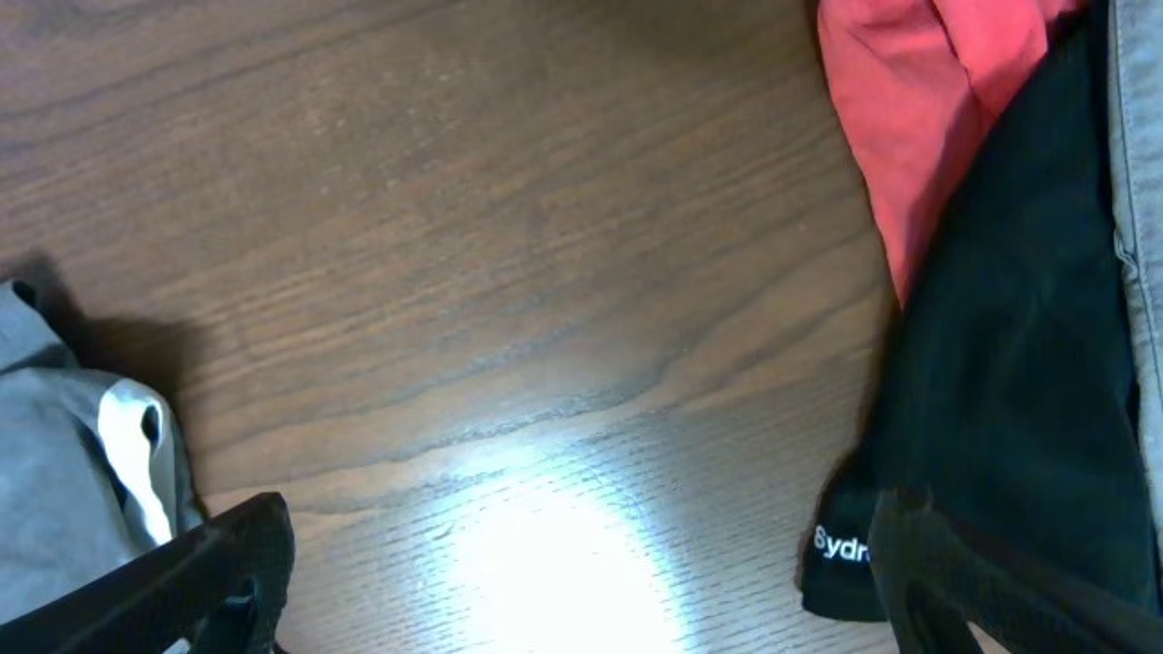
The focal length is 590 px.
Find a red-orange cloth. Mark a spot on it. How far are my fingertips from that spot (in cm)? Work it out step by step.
Where the fingertips would meet: at (574, 541), depth: about 9.5 cm
Red-orange cloth: at (931, 60), depth: about 22.7 cm
Forward = object depth - fingertip depth = 22.7 - 9.5 = 13.2 cm
Right of the fingertips: about 13.8 cm
Down from the fingertips: about -13.7 cm
Total distance = sqrt(forward^2 + right^2 + down^2) = sqrt(13.2^2 + 13.8^2 + (-13.7)^2) = 23.5 cm
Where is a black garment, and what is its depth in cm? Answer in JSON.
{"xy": [1000, 436], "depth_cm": 24.0}
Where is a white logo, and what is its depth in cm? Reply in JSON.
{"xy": [849, 547], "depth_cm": 25.3}
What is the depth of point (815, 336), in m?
0.25
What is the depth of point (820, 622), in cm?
26.6
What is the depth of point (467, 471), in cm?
26.2
